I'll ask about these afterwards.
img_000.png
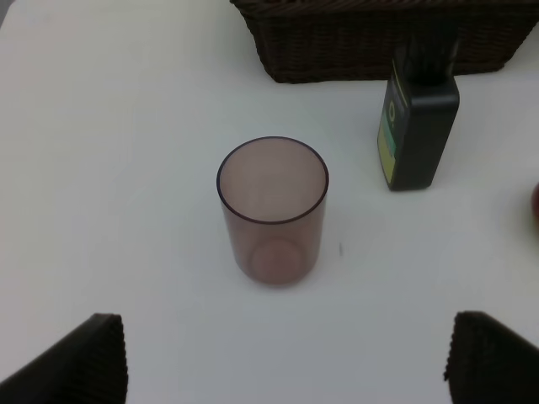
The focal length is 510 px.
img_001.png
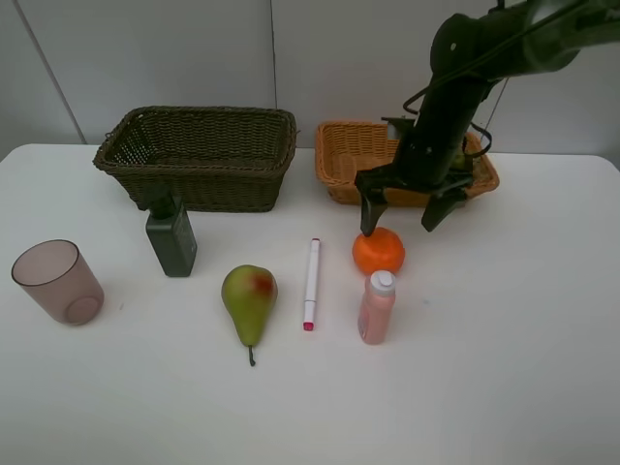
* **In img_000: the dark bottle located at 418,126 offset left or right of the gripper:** Right: 10.4 centimetres.
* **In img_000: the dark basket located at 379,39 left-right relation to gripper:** Right.
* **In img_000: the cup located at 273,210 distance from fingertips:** 25.0 centimetres.
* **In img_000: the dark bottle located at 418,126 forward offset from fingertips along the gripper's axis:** 26.3 centimetres.
